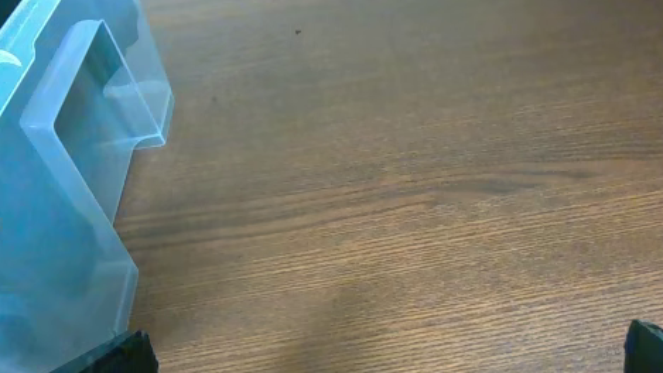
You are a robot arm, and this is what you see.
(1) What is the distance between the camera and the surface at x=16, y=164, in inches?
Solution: 7.3 inches.
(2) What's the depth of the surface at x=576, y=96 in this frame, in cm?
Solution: 31.2 centimeters.
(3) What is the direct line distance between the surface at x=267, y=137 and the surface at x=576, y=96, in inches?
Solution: 8.7 inches.
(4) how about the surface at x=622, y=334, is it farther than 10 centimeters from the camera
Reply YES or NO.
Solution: YES.
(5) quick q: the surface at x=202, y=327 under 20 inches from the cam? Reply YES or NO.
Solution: YES.
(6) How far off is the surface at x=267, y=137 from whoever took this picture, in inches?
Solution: 12.9 inches.
